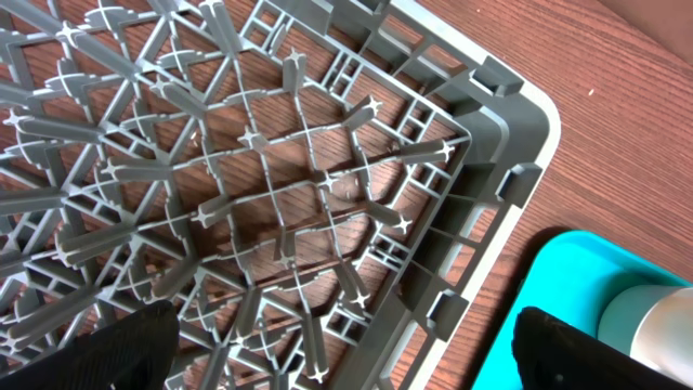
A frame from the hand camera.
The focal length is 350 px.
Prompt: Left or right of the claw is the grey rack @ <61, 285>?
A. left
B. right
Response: A

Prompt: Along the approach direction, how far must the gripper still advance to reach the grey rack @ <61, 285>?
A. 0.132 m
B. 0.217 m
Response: A

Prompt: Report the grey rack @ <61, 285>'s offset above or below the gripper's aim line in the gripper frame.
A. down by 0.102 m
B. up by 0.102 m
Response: A

